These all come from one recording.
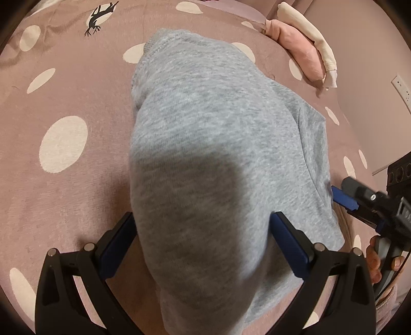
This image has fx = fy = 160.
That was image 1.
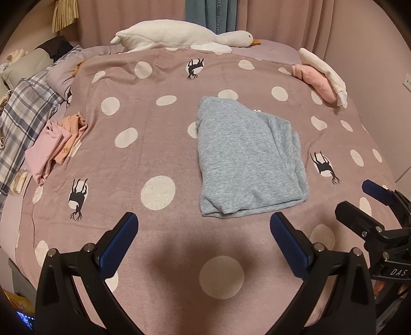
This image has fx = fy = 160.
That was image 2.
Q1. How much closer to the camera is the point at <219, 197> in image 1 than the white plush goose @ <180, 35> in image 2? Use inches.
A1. 16.6 inches

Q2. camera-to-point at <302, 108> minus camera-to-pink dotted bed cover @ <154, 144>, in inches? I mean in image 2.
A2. ~4.2 inches

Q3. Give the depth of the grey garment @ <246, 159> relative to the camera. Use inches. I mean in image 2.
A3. ~11.1 inches

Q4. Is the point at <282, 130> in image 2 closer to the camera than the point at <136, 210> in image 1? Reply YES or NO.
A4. NO

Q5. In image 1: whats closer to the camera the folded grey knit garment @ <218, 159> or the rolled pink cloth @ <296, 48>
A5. the folded grey knit garment

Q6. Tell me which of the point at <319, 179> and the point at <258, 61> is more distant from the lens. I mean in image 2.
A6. the point at <258, 61>

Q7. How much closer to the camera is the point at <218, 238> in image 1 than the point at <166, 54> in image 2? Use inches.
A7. 16.1 inches

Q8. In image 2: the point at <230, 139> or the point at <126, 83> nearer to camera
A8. the point at <230, 139>

